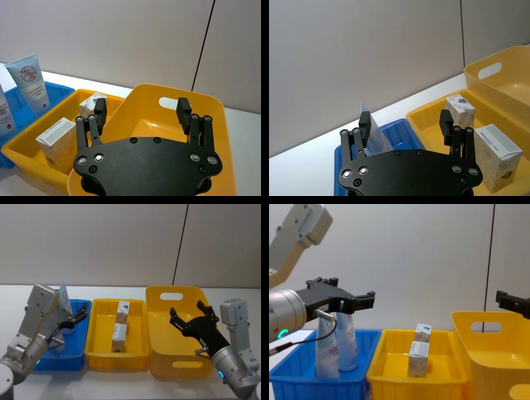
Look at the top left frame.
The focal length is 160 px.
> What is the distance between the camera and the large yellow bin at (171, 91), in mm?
The camera is 386 millimetres from the large yellow bin at (171, 91).
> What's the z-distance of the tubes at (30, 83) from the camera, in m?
About 0.398 metres.
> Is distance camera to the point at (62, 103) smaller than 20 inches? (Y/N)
Y.
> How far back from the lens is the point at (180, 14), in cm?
Around 42.0 centimetres.
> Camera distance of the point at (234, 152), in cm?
Somewhere near 38.5 centimetres.
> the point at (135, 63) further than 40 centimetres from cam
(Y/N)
Y.
